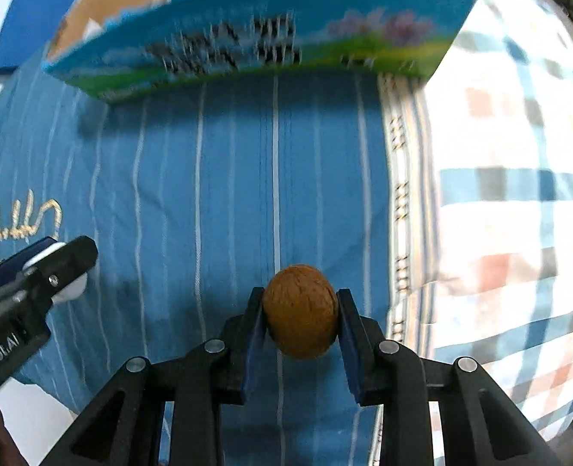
* **sensor-to-checked cloth seen at (517, 203) distance:** 15.9 cm
* **sensor-to-brown walnut seen at (300, 310) distance:** 9.8 cm
* **sensor-to-spot at (349, 109) distance:** 18.6 cm
* **sensor-to-spot at (201, 64) distance:** 17.3 cm
* **sensor-to-spot at (324, 356) distance:** 18.5 cm
* **sensor-to-spot at (263, 264) distance:** 19.6 cm
* **the spot at (438, 263) camera range:** 17.3 cm
